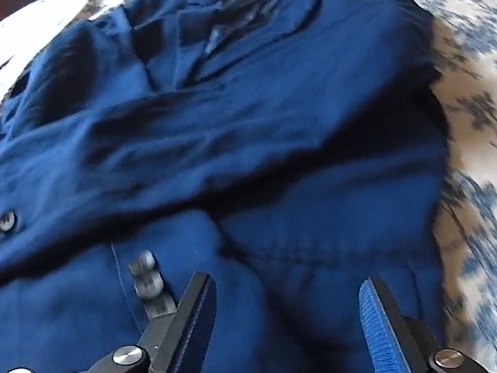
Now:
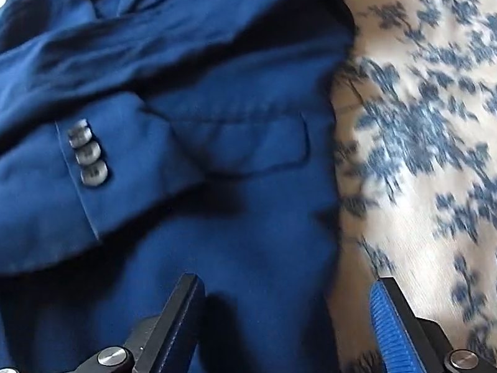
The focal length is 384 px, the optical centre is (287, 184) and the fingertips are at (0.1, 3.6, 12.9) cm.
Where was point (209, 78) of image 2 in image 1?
[293, 194]
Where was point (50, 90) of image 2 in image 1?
[101, 197]
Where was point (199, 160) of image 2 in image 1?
[296, 325]
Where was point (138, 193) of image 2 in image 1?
out of view
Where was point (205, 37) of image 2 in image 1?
[286, 139]
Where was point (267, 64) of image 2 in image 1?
[360, 181]
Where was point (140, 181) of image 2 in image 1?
[233, 364]
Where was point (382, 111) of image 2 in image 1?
[486, 249]
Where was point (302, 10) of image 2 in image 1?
[394, 109]
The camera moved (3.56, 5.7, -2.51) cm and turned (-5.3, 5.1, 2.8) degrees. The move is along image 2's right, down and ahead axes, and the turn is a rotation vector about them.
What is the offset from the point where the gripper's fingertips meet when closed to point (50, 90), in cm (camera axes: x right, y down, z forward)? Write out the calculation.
In image 1: (101, 197)
Lens distortion: too large to triangulate
Depth ≈ 21.3 cm
Right of the camera ≈ -15.7 cm
Down from the camera ≈ -6.2 cm
From the fingertips = (right, down, depth) - fingertips = (-15.7, -6.2, 21.3) - (0.1, 3.6, 12.9) = (-15.8, -9.8, 8.4) cm
Between the fingers? no
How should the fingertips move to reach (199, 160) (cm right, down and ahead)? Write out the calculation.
In image 1: (296, 325)
Lens distortion: small
Corrected for the turn = (296, 325) rotated by (5.3, -5.1, -2.8) degrees = (268, 286)
Shift in y = 286 - 160 = 126 px
Pixels from centre = 286 - 184 = 102 px
Depth = (focal length * move down - pixels from centre * move ahead) / shift = (384 * 5.7 - 102 * (-2.51)) / 126 = (2188.8 - (-256.02)) / 126 = 2444.82 / 126 = 19.4 cm
Right of the camera = (x - centre x) * depth / focal length = (199 - 287) * 19.4 / 384 = -4.4 cm
Down from the camera = (y - centre y) * depth / focal length = (160 - 184) * 19.4 / 384 = -1.2 cm
From the fingertips = (right, down, depth) - fingertips = (-4.4, -1.2, 19.4) - (0.1, 3.6, 12.9) = (-4.5, -4.8, 6.5) cm
Between the fingers? no
